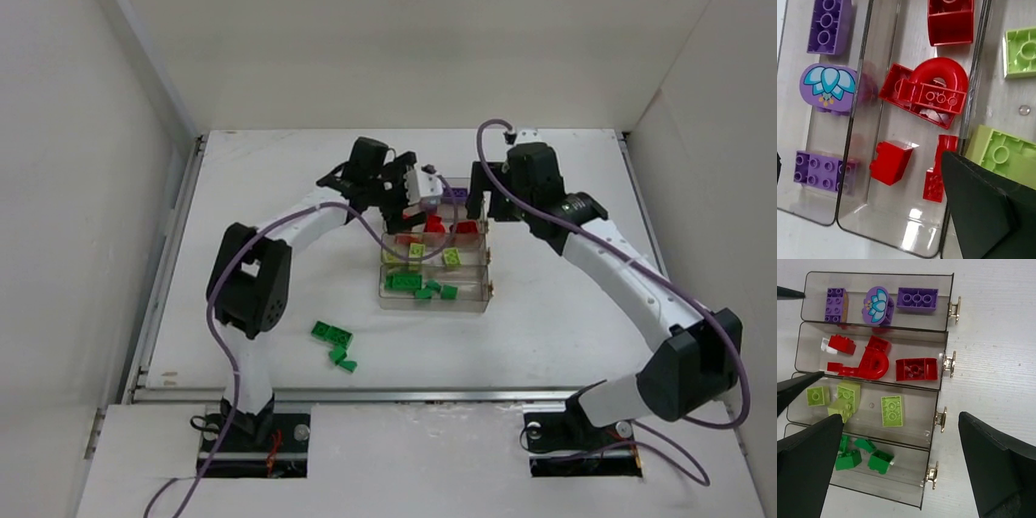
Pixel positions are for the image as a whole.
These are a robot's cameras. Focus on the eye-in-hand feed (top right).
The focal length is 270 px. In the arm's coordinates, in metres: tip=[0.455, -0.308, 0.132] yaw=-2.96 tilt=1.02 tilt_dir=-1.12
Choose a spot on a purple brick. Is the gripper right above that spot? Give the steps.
Purple brick: at (821, 169)
Where the gripper would land: (897, 153)
Offset right in the picture ≈ -0.079 m
Offset up in the picture ≈ -0.014 m
Picture right, in the arm's axes = (cos(yaw), sin(yaw)) = (cos(-2.96), sin(-2.96)) = (-0.984, -0.181)
Picture up, in the arm's axes = (-sin(yaw), cos(yaw)) = (0.181, -0.984)
Move = offset right × picture right + offset up × picture up = -0.079 × (-0.984, -0.181) + (-0.014) × (0.181, -0.984) = (0.075, 0.028) m
Target = tip + move = (0.455, -0.308) + (0.075, 0.028) = (0.530, -0.280) m
Distance to move = √(0.075² + 0.028²) = 0.080 m
Lined up (within 0.02 m)? 0.080 ≥ 0.02, so no
